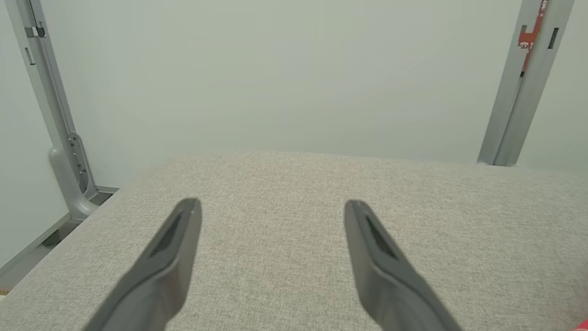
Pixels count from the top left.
[request] What depth does the camera see the spot at pixel (453, 268) at (centimetres)?
[reply] 28.5 cm.
[request] Compare the spot at pixel (457, 228) with the spot at pixel (224, 152): which one is closer to the camera?
[reply] The spot at pixel (457, 228).
[request] Any idea how far the spot at pixel (265, 37) is from the spot at pixel (203, 188) (centimetres)?
[reply] 43.4 cm.
[request] Please determine how far apart the spot at pixel (511, 188) and the spot at pixel (28, 3) are. Report lengths in centimetres.
[reply] 95.3 cm.
[request] Looking at this photo, what's the depth of the spot at pixel (511, 188) (centimetres)?
[reply] 40.3 cm.
[request] Work out how far the spot at pixel (265, 37) is from the camera's viewpoint. Report lengths in centimetres.
[reply] 72.8 cm.
[request] what depth is the spot at pixel (28, 3) at
Report lengths in centimetres.
[reply] 73.2 cm.
